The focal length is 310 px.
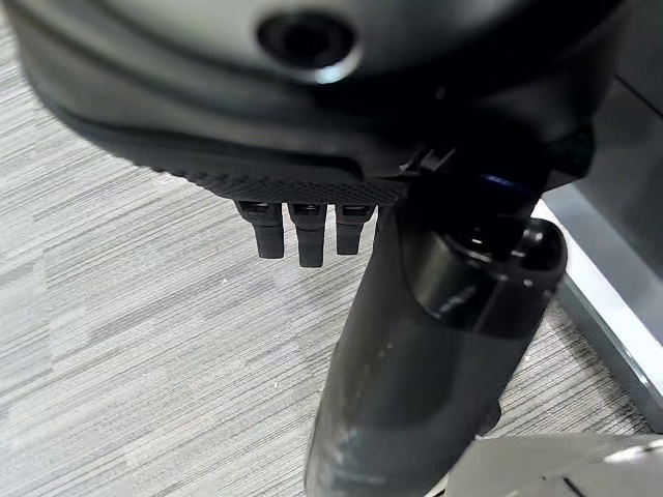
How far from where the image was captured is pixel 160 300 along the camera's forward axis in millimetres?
601

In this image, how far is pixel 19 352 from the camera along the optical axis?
582 mm

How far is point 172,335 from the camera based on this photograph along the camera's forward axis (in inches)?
22.59

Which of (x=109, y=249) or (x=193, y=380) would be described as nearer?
(x=193, y=380)

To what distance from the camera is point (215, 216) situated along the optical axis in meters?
0.661

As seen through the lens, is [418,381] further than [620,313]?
No

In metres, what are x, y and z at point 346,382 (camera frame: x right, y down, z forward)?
(0.000, 0.026, 0.066)

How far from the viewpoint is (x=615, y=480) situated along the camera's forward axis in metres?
0.091

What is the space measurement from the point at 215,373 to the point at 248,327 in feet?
0.299

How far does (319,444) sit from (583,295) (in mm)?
506

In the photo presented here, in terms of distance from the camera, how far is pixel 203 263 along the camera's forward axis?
2.046ft

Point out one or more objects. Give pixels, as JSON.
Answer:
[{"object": "striped floor", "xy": [123, 343]}]

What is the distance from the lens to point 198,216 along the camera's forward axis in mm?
665

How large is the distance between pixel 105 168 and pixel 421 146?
0.918 meters

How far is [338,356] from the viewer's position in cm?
7.2

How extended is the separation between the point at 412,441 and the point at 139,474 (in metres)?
0.627

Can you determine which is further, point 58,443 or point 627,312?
point 58,443

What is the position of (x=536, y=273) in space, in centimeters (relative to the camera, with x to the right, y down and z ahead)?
(3.1, 0.2, 5.1)
